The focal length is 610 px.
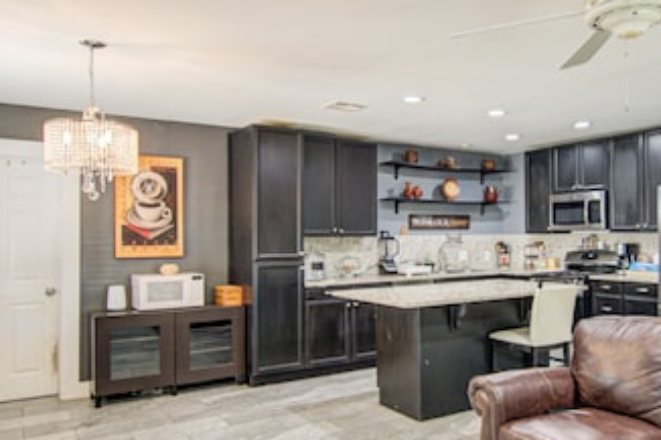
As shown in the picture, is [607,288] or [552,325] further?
[607,288]

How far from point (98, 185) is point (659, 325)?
464 centimetres

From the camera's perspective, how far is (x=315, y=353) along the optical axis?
5913 millimetres

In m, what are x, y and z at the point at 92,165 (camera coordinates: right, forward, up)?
(-1.36, 3.87, 0.32)

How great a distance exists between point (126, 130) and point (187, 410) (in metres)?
2.29

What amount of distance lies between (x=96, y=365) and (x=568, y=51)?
14.1 feet

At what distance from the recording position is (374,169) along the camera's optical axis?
6.52 meters

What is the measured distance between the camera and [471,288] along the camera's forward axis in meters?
4.68

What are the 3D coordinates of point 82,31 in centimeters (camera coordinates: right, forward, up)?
(-123, 338, 96)

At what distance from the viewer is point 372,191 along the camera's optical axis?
21.3ft

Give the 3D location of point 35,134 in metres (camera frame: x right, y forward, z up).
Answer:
(-2.33, 5.45, 0.68)

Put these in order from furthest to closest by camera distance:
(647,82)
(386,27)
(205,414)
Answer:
(205,414)
(647,82)
(386,27)

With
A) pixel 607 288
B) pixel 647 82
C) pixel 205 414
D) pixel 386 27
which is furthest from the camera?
pixel 607 288

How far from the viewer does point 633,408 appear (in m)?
2.72

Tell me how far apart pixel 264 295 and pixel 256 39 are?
2.92 meters

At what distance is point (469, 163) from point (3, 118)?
4.85 m

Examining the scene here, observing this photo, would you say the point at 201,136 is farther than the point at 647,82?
Yes

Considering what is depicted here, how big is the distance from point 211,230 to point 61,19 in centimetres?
308

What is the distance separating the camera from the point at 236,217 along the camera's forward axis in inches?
239

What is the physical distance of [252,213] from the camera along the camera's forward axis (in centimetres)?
580

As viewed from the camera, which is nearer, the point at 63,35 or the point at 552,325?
the point at 63,35

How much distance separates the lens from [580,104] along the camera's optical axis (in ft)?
15.5

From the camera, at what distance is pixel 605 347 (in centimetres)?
294
